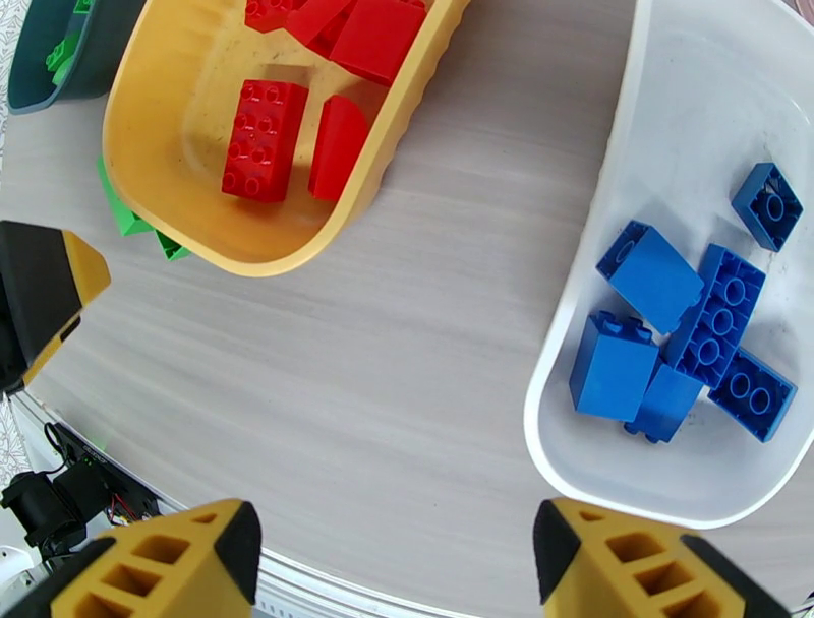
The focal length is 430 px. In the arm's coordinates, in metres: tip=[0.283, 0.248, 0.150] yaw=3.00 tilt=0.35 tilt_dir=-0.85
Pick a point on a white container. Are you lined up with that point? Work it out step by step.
White container: pixel (716, 100)
Where the gripper would land: (481, 345)
Offset right in the picture ~ 0.125 m
Offset up in the picture ~ 0.138 m
Picture right, in the arm's axes = (cos(yaw), sin(yaw)) = (cos(3.00), sin(3.00)) = (-0.990, 0.141)
Picture up, in the arm's axes = (-sin(yaw), cos(yaw)) = (-0.141, -0.990)
Move = offset right * picture right + offset up * picture up = 0.125 * (-0.990, 0.141) + 0.138 * (-0.141, -0.990) = (-0.143, -0.119) m
Target = tip + move = (0.283, 0.248) + (-0.143, -0.119) = (0.140, 0.129) m
Distance to move = sqrt((-0.143)**2 + (-0.119)**2) = 0.186 m
Lined up (within 0.02 m)? 0.186 >= 0.02, so no
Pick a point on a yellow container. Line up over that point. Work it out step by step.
Yellow container: pixel (190, 54)
Where the gripper would land: (481, 345)
Offset right in the picture ~ -0.164 m
Offset up in the picture ~ 0.173 m
Picture right, in the arm's axes = (cos(yaw), sin(yaw)) = (cos(3.00), sin(3.00)) = (-0.990, 0.141)
Picture up, in the arm's axes = (-sin(yaw), cos(yaw)) = (-0.141, -0.990)
Move = offset right * picture right + offset up * picture up = -0.164 * (-0.990, 0.141) + 0.173 * (-0.141, -0.990) = (0.138, -0.194) m
Target = tip + move = (0.283, 0.248) + (0.138, -0.194) = (0.421, 0.054) m
Distance to move = sqrt(0.138**2 + (-0.194)**2) = 0.238 m
Already lined up (within 0.02 m)? 0.238 >= 0.02, so no
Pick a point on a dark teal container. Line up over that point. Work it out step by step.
Dark teal container: pixel (106, 26)
Where the gripper would land: (481, 345)
Offset right in the picture ~ -0.231 m
Offset up in the picture ~ 0.215 m
Picture right, in the arm's axes = (cos(yaw), sin(yaw)) = (cos(3.00), sin(3.00)) = (-0.990, 0.141)
Picture up, in the arm's axes = (-sin(yaw), cos(yaw)) = (-0.141, -0.990)
Move = offset right * picture right + offset up * picture up = -0.231 * (-0.990, 0.141) + 0.215 * (-0.141, -0.990) = (0.198, -0.245) m
Target = tip + move = (0.283, 0.248) + (0.198, -0.245) = (0.481, 0.003) m
Distance to move = sqrt(0.198**2 + (-0.245)**2) = 0.315 m
Already lined up (within 0.02 m)? 0.315 >= 0.02, so no
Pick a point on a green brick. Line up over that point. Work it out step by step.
Green brick: pixel (125, 224)
Where the gripper would land: (481, 345)
Offset right in the picture ~ -0.215 m
Offset up in the picture ~ 0.071 m
Picture right, in the arm's axes = (cos(yaw), sin(yaw)) = (cos(3.00), sin(3.00)) = (-0.990, 0.141)
Picture up, in the arm's axes = (-sin(yaw), cos(yaw)) = (-0.141, -0.990)
Move = offset right * picture right + offset up * picture up = -0.215 * (-0.990, 0.141) + 0.071 * (-0.141, -0.990) = (0.203, -0.101) m
Target = tip + move = (0.283, 0.248) + (0.203, -0.101) = (0.486, 0.147) m
Distance to move = sqrt(0.203**2 + (-0.101)**2) = 0.227 m
Already lined up (within 0.02 m)? 0.227 >= 0.02, so no
